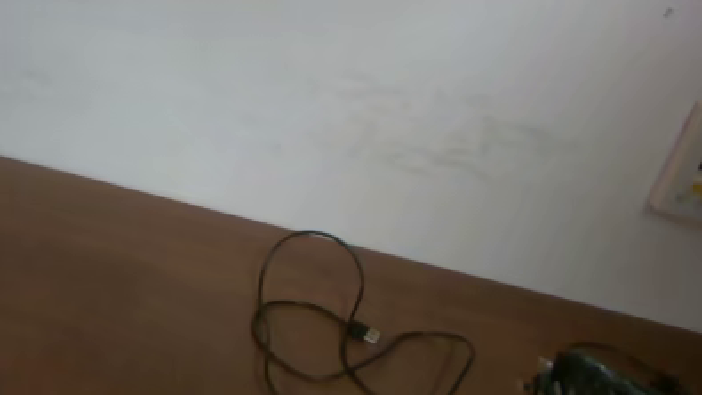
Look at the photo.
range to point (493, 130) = 0.65 m.
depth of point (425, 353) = 0.57 m.
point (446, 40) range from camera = 0.62 m.
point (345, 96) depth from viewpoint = 0.64 m.
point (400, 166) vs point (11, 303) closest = Point (11, 303).
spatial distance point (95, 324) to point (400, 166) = 0.37 m.
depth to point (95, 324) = 0.48 m.
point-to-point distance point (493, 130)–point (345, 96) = 0.17 m.
